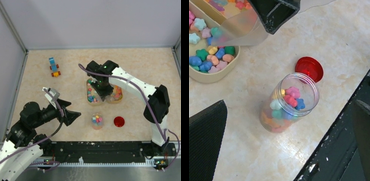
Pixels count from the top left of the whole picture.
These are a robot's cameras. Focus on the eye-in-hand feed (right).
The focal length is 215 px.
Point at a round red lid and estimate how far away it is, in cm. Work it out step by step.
Position in the image: (309, 68)
Edges: (297, 61), (323, 74)
Size in pixels = sqrt((323 - 297)^2 + (74 - 61)^2) = 29 px
Physical size: about 6.5 cm
Distance = focal length * physical size / size in pixels = 215 * 6.5 / 29 = 48.2 cm
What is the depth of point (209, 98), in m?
0.378
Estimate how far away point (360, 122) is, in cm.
13.0
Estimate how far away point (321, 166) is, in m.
0.389
